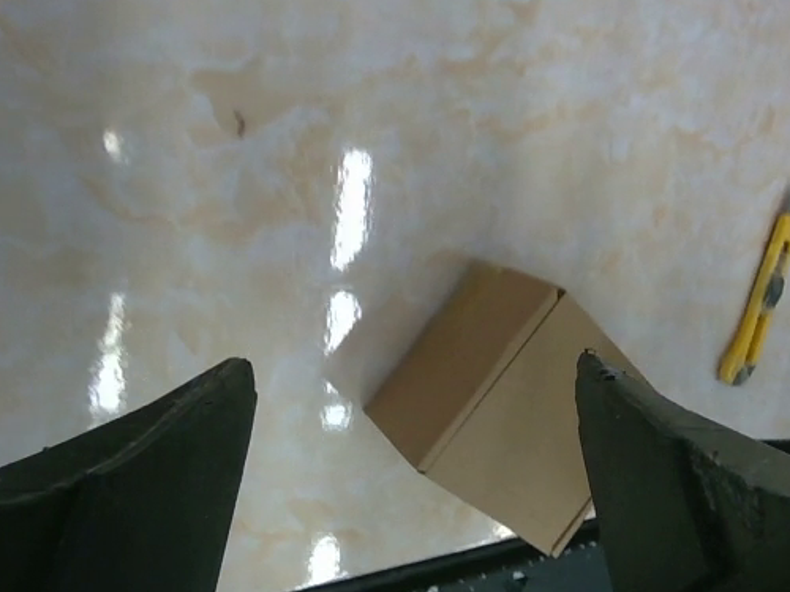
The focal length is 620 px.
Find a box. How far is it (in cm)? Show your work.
Position in the image: (474, 406)
Edge pixels: (453, 492), (581, 310)
Size in pixels = √((581 − 453)² + (492 − 310)²) = 223 px
Real size ≈ 10.1 cm
Depth = focal length × real size / size in pixels = 620 × 10.1 / 223 = 28.1 cm
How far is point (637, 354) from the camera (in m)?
0.406
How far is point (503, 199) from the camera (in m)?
0.325
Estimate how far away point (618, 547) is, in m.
0.116
